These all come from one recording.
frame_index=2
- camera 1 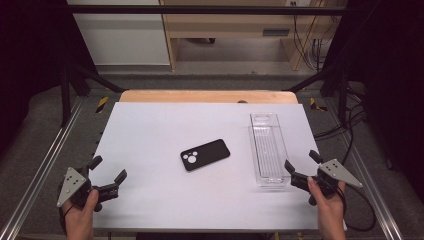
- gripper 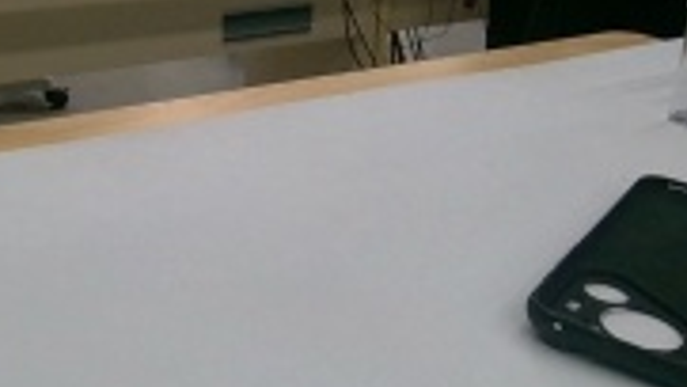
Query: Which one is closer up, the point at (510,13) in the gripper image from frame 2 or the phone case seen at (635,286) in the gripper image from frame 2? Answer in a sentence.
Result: The closer one is the phone case seen at (635,286) in the gripper image from frame 2.
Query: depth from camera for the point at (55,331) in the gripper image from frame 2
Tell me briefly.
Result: Somewhere near 293 mm.
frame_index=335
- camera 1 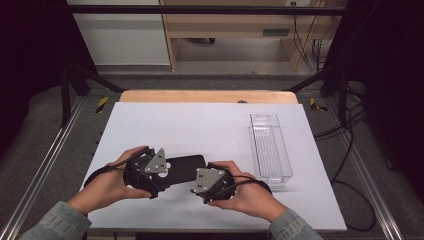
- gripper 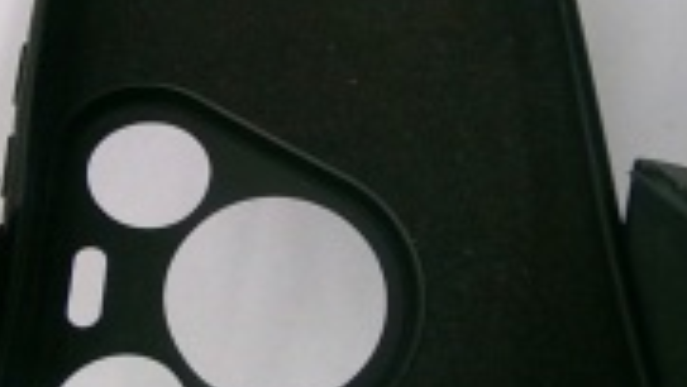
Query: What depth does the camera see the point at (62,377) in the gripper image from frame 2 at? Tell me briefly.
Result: Maybe 270 mm.
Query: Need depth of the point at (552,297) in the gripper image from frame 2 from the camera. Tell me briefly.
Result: 331 mm, roughly.
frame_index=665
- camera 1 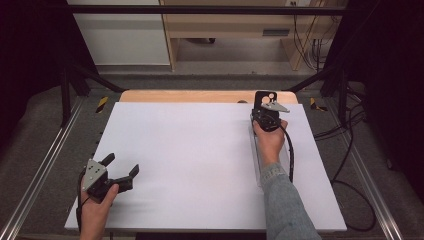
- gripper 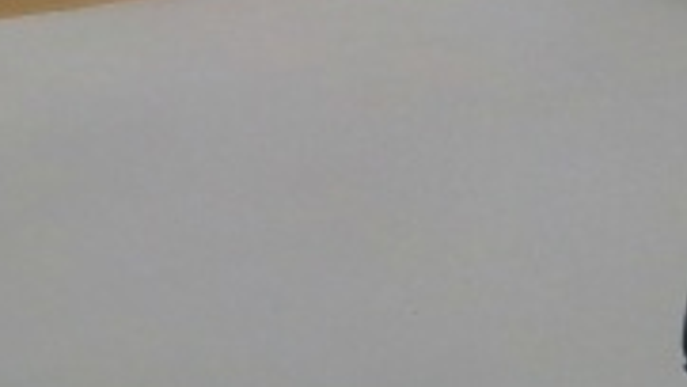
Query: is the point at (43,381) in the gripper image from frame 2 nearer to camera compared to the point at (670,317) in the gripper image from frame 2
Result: yes
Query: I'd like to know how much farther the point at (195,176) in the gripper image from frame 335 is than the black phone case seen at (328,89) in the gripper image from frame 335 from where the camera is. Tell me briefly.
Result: 119 mm farther.
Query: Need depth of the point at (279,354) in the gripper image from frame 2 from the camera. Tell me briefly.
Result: About 294 mm.
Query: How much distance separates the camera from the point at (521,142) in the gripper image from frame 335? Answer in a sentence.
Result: The camera is 102 mm from the point at (521,142) in the gripper image from frame 335.
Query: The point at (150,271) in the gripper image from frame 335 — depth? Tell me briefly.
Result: Around 95 mm.
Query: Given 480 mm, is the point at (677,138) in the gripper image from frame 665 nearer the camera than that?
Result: yes
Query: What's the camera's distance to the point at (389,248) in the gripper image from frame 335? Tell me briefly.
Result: 97 mm or so.
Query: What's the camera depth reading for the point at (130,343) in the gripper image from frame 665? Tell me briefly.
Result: 219 mm, roughly.
